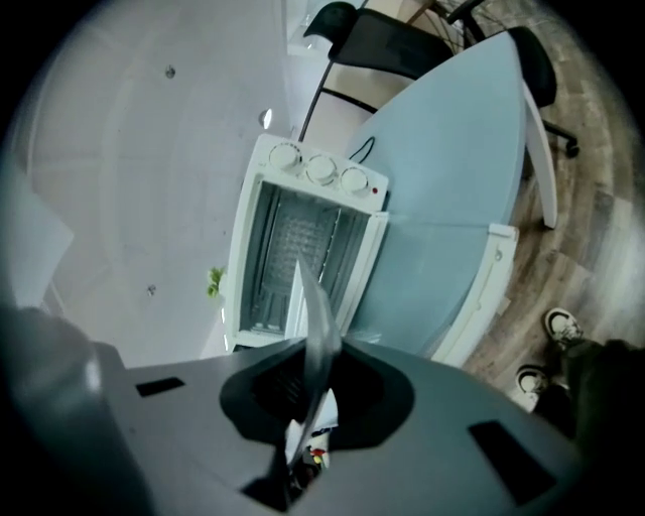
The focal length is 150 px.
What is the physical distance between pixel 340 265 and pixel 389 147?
35.2cm

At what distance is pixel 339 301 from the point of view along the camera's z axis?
15.29 inches

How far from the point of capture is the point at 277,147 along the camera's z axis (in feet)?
0.68

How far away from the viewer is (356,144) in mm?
574

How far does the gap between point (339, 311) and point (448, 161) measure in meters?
0.35

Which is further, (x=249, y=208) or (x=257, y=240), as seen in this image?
(x=257, y=240)

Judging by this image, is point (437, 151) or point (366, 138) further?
point (366, 138)

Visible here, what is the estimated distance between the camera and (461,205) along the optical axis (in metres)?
0.15

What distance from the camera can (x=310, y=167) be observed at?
22.7 centimetres

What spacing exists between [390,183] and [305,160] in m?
0.20

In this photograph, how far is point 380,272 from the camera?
0.28 meters

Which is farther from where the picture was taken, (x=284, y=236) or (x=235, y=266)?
(x=284, y=236)

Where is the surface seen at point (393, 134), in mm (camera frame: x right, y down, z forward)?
(186, -343, 319)

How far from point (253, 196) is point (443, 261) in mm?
300

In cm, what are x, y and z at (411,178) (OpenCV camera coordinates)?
(16.6, -15.8, 24.6)

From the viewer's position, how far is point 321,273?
1.733 feet

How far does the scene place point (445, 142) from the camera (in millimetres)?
174

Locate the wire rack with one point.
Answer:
[295,234]
